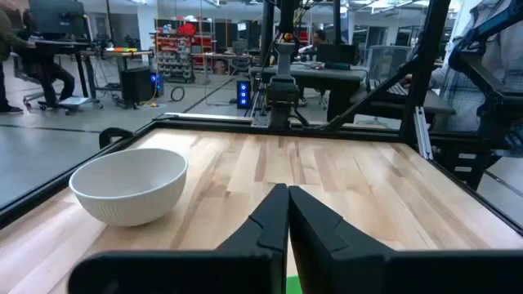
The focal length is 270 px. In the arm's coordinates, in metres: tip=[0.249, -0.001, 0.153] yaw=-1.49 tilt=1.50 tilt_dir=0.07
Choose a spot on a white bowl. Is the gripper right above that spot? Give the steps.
White bowl: pixel (127, 184)
Going straight down, the gripper lands: below the image
Offset right in the image ≈ -0.216 m
Offset up in the image ≈ 0.264 m
Image right, in the arm's axes = (cos(yaw), sin(yaw)) = (cos(-1.49), sin(-1.49)) = (0.081, -0.997)
Image up, in the arm's axes = (-sin(yaw), cos(yaw)) = (0.997, 0.081)
Move = offset right * image right + offset up * image up = -0.216 * (0.081, -0.997) + 0.264 * (0.997, 0.081) = (0.246, 0.237) m
Target = tip + move = (0.249, -0.001) + (0.246, 0.237) = (0.495, 0.236) m
Distance to move = sqrt(0.246^2 + 0.237^2) = 0.342 m
Lined up (within 0.02 m)? 0.342 >= 0.02, so no
